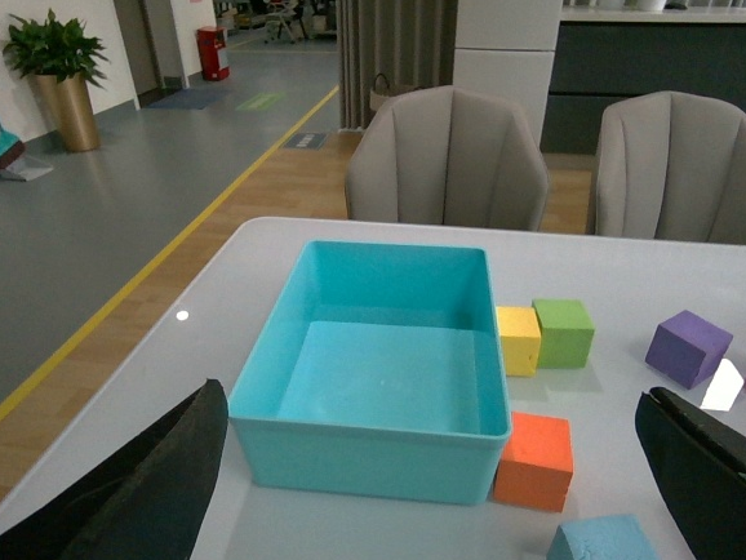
### How deep is the block seen at 602,556 relative to the fingertips, in the gripper's pointing direction?
Only counting the approach direction, the block seen at 602,556 is forward of the fingertip plane by 14.3 centimetres.

### Compared with the jaws, is the block seen at 602,556 on the left or the right?
Relative to the end effector, the block seen at 602,556 falls on the right.

### Which way, up or down in the wrist camera picture, should the jaws move so they point straight at the block seen at 602,556?
In the camera picture, the vertical way to aim at the block seen at 602,556 is down.

